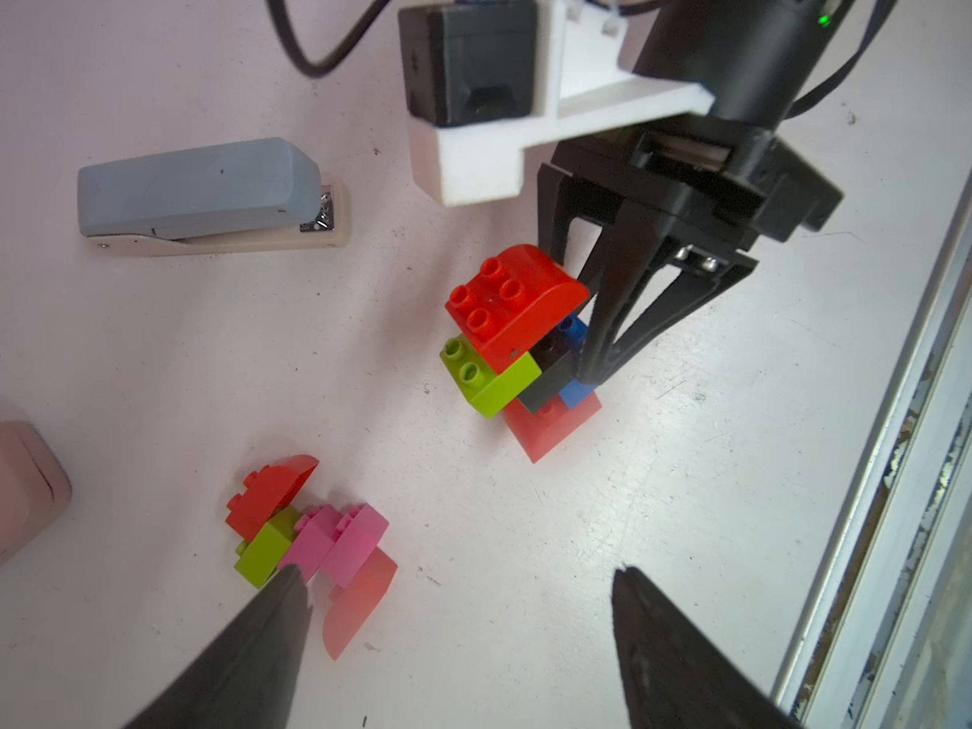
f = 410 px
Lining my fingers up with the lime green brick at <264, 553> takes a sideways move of 4.2 inches to the left.
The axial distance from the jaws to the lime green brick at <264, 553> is 3.8 inches.
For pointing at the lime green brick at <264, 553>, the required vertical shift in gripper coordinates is down.
